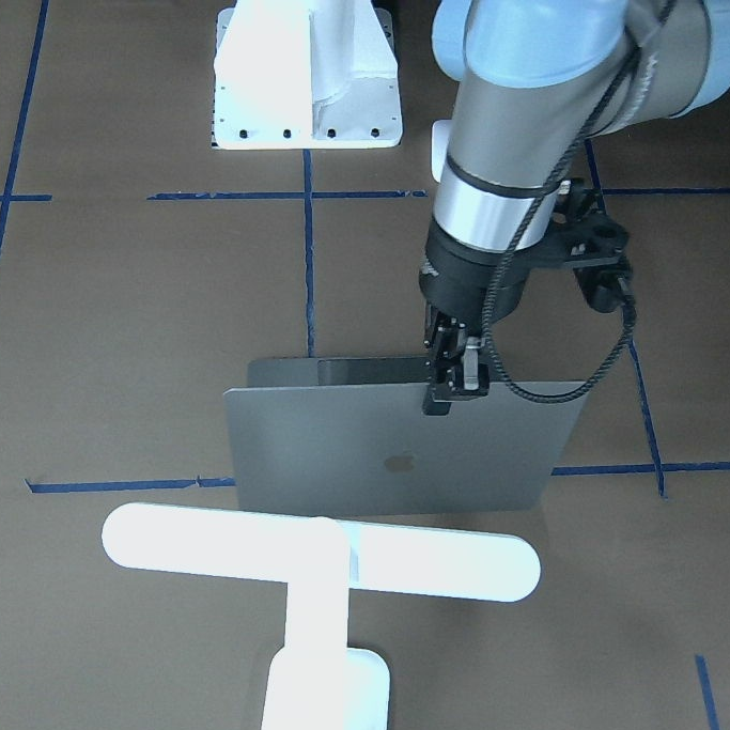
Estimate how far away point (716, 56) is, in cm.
44.0
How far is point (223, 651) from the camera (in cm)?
75.5
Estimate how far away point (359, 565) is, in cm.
46.4
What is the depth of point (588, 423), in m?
0.880
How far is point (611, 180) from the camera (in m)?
1.027
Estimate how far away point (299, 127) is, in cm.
101.3
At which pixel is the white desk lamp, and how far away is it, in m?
(326, 708), 0.416 m
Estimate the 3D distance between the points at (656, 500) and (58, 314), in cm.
74.6
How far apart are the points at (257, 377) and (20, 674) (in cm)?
39.6
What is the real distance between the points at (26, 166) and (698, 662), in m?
1.024
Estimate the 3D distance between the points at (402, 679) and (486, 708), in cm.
9.0
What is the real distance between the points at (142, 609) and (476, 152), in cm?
58.7
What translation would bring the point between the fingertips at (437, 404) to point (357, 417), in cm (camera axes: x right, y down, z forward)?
-6.8, 1.1, -0.3
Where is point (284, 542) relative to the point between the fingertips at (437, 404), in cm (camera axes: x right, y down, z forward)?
-11.3, 8.4, -15.7
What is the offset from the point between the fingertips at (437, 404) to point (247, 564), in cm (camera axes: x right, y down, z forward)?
-13.6, 9.8, -16.1
